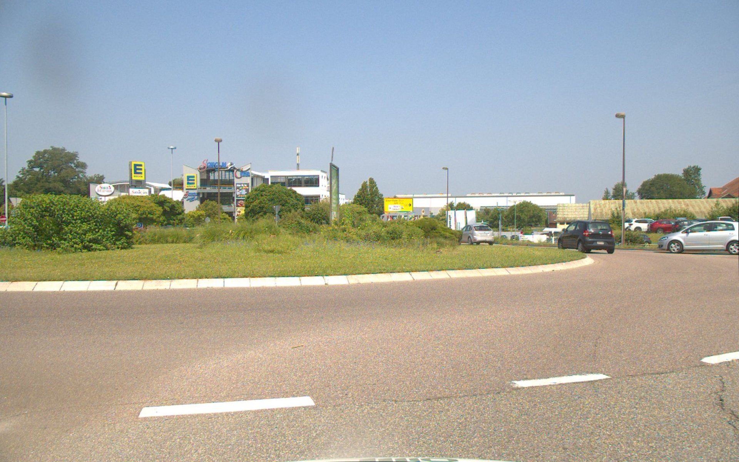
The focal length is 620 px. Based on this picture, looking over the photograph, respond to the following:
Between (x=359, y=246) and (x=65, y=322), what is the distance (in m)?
10.9

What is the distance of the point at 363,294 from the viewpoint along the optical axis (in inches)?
442

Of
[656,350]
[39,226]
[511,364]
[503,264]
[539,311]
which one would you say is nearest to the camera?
[511,364]

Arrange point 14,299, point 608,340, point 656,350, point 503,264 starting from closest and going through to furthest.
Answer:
1. point 656,350
2. point 608,340
3. point 14,299
4. point 503,264

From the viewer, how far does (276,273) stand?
42.5 ft

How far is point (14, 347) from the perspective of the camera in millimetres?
7352

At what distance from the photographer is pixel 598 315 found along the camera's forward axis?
30.7ft

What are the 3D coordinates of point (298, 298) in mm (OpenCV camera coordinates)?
(-1339, 1180, 10832)

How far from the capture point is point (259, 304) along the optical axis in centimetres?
998

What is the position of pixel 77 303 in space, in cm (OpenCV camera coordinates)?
(-486, 119, 1015)

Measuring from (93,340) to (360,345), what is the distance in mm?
3235

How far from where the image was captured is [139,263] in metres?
15.3

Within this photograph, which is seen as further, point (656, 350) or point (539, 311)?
point (539, 311)

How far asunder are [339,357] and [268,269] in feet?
23.5

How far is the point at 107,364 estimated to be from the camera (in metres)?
6.49

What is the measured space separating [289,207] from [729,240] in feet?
131

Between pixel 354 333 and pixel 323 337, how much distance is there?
51cm

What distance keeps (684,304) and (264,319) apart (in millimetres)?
7059

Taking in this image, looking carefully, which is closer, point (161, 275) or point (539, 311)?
point (539, 311)

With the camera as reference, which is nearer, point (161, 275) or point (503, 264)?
point (161, 275)

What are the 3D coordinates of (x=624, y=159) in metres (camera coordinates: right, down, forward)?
(15.87, -4.14, 39.64)

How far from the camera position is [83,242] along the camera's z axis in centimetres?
1935

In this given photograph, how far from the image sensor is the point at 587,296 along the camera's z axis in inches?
445
